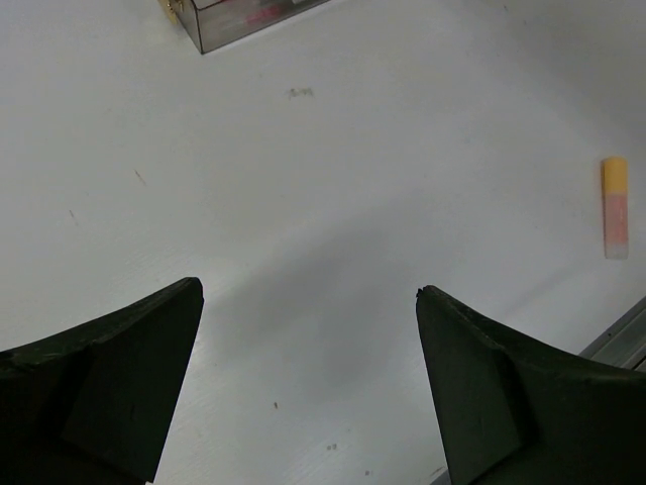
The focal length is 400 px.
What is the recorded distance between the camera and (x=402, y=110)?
16.56 inches

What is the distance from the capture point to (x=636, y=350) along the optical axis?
1.464 feet

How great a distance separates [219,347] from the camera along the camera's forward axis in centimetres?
34.6

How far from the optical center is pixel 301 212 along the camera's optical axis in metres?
0.380

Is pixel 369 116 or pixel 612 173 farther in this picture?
pixel 612 173

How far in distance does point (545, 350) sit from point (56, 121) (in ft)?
1.342

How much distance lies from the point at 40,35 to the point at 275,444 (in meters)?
0.422

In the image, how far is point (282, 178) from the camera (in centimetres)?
38.1

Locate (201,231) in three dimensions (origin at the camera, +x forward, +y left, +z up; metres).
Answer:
(0.358, 0.110, 0.013)

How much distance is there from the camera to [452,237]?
40.9 cm

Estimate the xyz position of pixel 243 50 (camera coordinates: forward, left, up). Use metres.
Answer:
(0.395, 0.079, 0.196)

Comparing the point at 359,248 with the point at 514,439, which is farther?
the point at 359,248

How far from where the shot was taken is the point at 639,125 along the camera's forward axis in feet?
1.593

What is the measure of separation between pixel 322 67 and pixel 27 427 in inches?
16.14

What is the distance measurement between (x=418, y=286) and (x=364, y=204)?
0.317 feet

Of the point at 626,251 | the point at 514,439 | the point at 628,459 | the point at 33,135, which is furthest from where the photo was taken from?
the point at 626,251

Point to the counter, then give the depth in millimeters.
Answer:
[334,202], 388 millimeters

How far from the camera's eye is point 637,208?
1.527 feet
